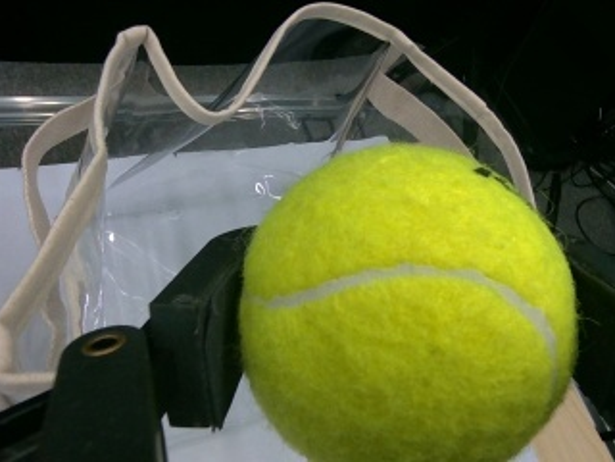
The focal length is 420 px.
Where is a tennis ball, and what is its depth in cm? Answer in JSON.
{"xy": [408, 303], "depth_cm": 6.0}
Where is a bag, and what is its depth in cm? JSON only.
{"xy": [193, 158], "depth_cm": 42.2}
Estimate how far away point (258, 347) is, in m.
0.071
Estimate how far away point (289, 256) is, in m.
0.069
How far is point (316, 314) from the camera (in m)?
0.064
